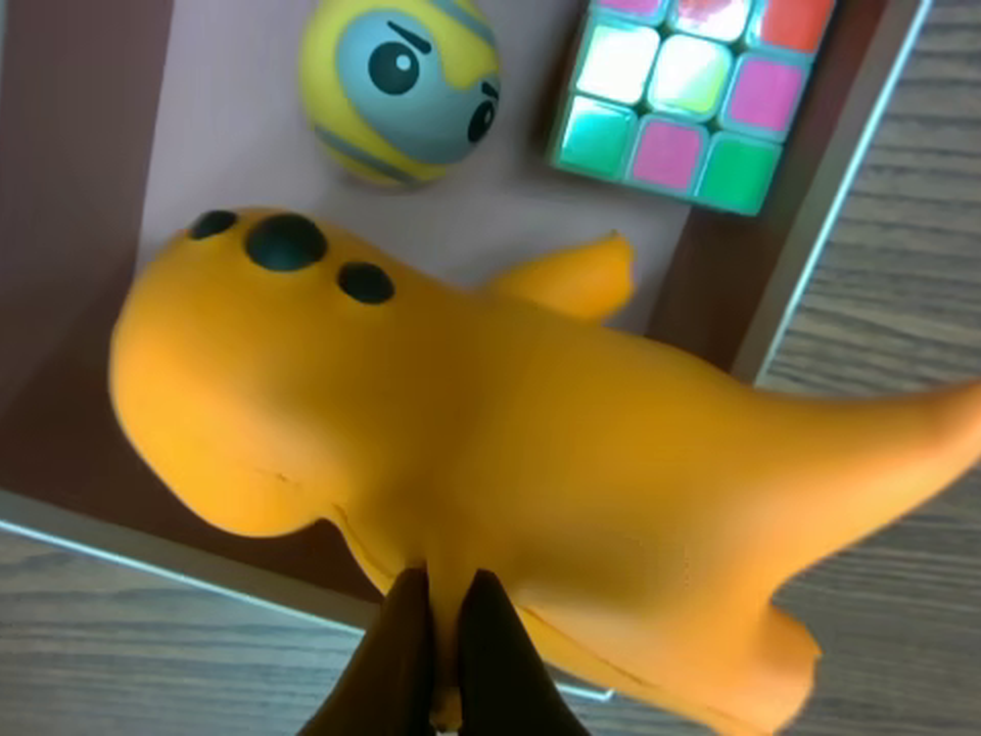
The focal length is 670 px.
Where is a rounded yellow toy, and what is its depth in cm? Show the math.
Location: (397, 54)
Endpoints: (303, 93), (499, 93)
Size in the image = 499 - 303 = 196 px
Real size ≈ 5.3 cm
Depth = focal length * real size / size in the image = 670 * 5.3 / 196 = 18.1 cm
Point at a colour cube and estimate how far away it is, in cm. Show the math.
Location: (693, 70)
Endpoints: (578, 55), (796, 110)
Size in the image = sqrt((796 - 578)^2 + (110 - 55)^2) = 225 px
Real size ≈ 5.5 cm
Depth = focal length * real size / size in the image = 670 * 5.5 / 225 = 16.4 cm
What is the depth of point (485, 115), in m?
0.18
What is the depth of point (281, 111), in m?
0.23
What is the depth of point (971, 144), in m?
0.21
